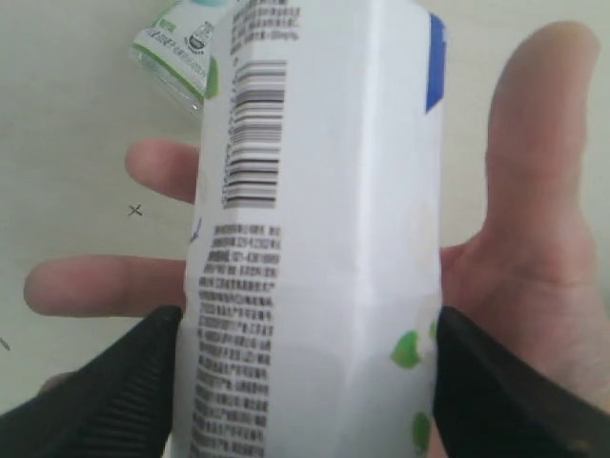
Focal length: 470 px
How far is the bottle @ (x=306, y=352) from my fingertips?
4.4 cm, roughly.

